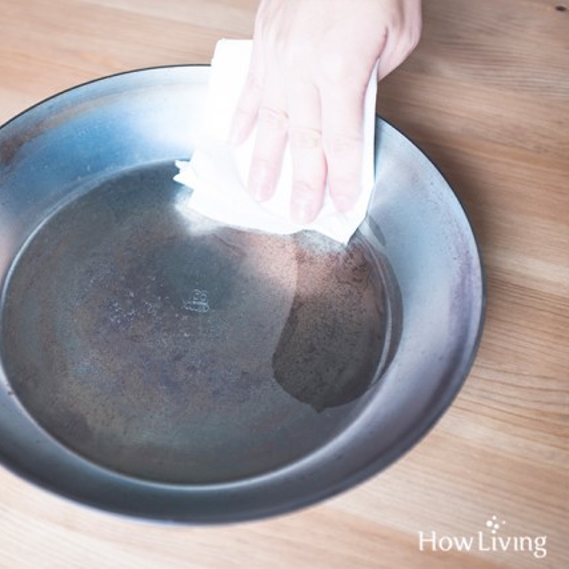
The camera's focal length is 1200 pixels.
(1) How far does the folded paper towel at x=233, y=163 lie from the point of view of this shot? [cm] Round it.
Solution: The depth is 59 cm.
(2) Can the hand, opened 4 cm, get around the folded paper towel at x=233, y=163? Write 1 for yes and 0 for no.
Solution: 0
